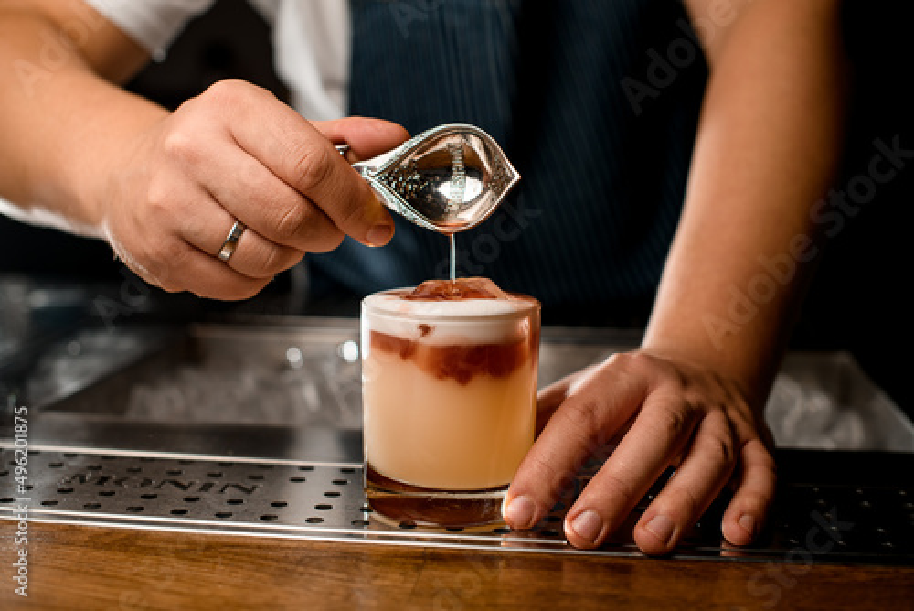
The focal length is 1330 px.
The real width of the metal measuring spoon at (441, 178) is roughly 2 inches.
